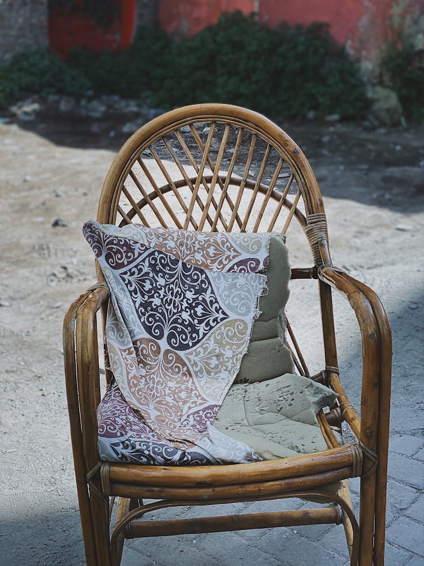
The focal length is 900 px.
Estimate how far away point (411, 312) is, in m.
3.064
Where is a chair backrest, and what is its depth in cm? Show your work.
Location: (217, 181)
Endpoints: (117, 154), (323, 213)
Size in the image = sqrt((323 - 117)^2 + (213 - 154)^2) = 214 px
True size: about 52.0 cm
Depth = focal length * true size / size in the image = 900 * 52.0 / 214 = 218.7 cm
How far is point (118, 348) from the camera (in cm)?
195.1
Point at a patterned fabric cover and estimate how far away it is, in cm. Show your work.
Location: (175, 338)
Endpoints: (165, 462), (184, 231)
Size in the image = sqrt((184 - 165)^2 + (462 - 231)^2) = 232 px
True size: about 51.9 cm
Depth = focal length * true size / size in the image = 900 * 51.9 / 232 = 201.3 cm
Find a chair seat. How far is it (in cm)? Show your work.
Location: (238, 419)
Endpoints: (99, 451), (335, 431)
Size in the image = sqrt((335 - 99)^2 + (451 - 431)^2) = 237 px
True size: about 47.5 cm
Depth = focal length * true size / size in the image = 900 * 47.5 / 237 = 180.4 cm
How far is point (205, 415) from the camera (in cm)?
190.2
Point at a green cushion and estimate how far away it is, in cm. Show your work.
Location: (269, 323)
Endpoints: (262, 380), (282, 235)
Size in the image = sqrt((282 - 262)^2 + (380 - 235)^2) = 146 px
True size: about 33.3 cm
Depth = focal length * true size / size in the image = 900 * 33.3 / 146 = 205.3 cm
